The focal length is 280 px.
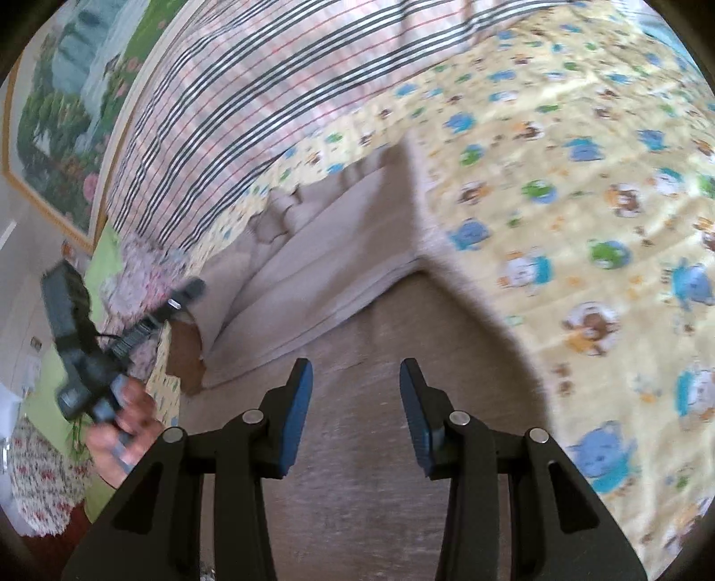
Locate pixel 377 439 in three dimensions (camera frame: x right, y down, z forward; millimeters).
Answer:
(13, 89, 158)

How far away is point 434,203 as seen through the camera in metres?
0.23

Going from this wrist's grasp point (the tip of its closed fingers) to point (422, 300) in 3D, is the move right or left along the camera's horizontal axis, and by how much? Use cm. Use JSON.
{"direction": "right", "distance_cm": 4.2}

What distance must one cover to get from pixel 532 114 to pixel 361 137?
241 millimetres

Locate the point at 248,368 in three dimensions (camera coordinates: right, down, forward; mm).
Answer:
(-120, 79, 283)

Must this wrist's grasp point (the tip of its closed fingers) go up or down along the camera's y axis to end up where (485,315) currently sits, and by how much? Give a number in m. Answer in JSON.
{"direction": "up", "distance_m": 0.027}

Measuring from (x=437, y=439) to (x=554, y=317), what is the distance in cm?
9.6

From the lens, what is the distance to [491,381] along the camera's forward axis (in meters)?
0.12

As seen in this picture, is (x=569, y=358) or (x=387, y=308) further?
(x=387, y=308)

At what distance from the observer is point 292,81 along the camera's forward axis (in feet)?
1.11

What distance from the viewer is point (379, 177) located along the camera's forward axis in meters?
0.27

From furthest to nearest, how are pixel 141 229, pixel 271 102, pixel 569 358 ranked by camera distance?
pixel 141 229
pixel 271 102
pixel 569 358

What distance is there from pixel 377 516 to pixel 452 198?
24.1 cm

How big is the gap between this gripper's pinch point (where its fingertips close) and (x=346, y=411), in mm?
76

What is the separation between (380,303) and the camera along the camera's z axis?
0.21 meters

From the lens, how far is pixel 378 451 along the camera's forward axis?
151 mm

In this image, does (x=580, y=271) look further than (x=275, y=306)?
No

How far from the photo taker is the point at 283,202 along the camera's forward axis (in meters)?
0.35

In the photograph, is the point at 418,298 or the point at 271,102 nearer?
the point at 418,298

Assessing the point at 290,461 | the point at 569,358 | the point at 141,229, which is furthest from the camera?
the point at 141,229

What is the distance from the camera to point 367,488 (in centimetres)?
14.1

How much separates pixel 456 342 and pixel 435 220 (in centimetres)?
8.8

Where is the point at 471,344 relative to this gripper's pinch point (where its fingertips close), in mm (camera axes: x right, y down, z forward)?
(62, -10, 13)

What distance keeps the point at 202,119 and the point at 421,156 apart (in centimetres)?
41.4

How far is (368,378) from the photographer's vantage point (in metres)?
0.19

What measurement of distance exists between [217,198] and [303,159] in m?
0.26

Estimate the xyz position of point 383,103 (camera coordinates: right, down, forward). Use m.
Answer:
(0.041, -0.295, 0.343)
